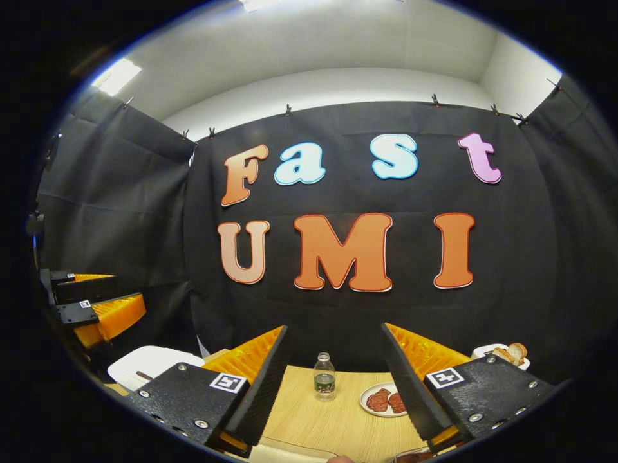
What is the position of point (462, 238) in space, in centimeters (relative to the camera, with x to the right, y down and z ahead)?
(55.5, 2.5, 59.8)

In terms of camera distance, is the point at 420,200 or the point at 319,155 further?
the point at 319,155

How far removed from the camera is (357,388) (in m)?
0.487

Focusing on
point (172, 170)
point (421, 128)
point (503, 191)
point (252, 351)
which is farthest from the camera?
point (172, 170)

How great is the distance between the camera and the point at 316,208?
799 millimetres

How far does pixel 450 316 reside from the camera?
57.6 cm

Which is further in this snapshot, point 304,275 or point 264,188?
point 264,188

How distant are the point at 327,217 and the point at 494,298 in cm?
78.1

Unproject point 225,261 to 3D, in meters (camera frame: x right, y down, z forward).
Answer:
(-0.411, 0.162, 0.943)

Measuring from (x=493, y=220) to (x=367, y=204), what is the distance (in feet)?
1.714

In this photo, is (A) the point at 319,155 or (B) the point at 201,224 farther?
(B) the point at 201,224

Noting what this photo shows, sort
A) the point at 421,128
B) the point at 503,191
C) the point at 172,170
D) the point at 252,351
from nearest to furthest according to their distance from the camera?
the point at 252,351 < the point at 503,191 < the point at 421,128 < the point at 172,170

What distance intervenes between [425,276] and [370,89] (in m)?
1.172

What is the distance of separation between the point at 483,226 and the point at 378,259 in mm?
443

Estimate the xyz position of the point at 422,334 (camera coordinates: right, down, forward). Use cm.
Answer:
(42.1, 44.6, 60.4)

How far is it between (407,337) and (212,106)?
6.502 feet

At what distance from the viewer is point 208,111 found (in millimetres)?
1305

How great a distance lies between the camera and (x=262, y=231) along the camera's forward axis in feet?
2.842

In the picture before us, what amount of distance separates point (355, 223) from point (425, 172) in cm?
36.2

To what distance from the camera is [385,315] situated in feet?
2.188

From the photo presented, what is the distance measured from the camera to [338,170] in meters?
0.789

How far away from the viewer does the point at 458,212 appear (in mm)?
613

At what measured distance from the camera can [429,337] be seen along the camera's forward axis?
59.2 centimetres
